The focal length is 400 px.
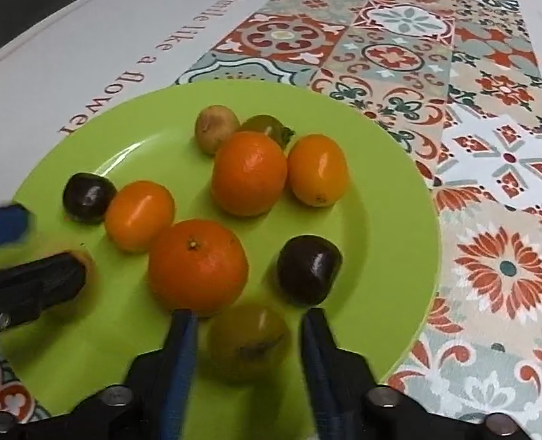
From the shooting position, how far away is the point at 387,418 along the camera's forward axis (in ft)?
0.231

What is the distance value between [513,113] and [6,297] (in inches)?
12.85

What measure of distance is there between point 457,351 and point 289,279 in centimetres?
8.1

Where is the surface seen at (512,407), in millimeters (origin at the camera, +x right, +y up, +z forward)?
(104, -80, 137)

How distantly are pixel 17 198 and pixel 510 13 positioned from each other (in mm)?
557

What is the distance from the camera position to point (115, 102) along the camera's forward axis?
284mm

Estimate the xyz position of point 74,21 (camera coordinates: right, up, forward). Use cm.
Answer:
(-24.0, 24.6, 41.3)

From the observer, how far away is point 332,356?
0.093 metres

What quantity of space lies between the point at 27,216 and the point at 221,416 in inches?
4.67

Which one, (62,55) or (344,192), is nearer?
(344,192)

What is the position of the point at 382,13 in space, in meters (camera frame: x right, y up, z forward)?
(0.119, 0.214, 0.373)

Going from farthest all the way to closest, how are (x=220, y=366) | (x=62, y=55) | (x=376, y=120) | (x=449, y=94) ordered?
(x=62, y=55) > (x=449, y=94) > (x=376, y=120) > (x=220, y=366)

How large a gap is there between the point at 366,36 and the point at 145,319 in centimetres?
30.5

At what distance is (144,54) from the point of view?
1.084 ft

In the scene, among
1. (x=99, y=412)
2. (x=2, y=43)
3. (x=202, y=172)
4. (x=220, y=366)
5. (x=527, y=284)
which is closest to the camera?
(x=99, y=412)

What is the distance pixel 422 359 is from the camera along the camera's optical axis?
156 mm

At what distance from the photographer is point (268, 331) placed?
5.47 inches

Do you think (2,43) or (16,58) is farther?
(2,43)

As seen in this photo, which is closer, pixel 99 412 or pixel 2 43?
pixel 99 412

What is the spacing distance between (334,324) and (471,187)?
12.4cm

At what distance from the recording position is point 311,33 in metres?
0.341

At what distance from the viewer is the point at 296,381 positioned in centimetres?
13.9

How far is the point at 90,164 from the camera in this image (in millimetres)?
218
